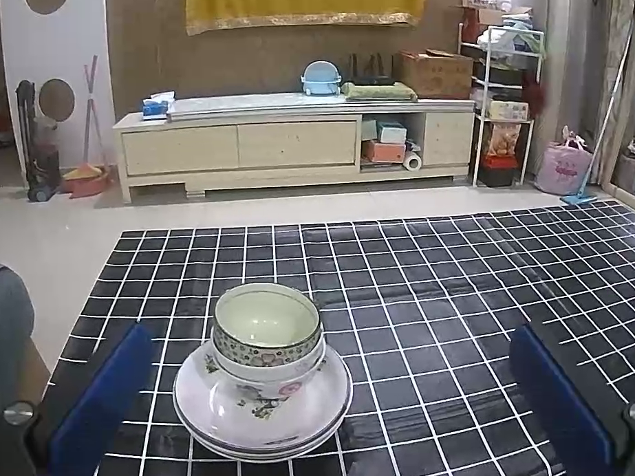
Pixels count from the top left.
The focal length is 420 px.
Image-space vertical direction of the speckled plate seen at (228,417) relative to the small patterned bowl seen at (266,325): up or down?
down
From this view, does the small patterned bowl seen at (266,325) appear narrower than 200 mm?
Yes.
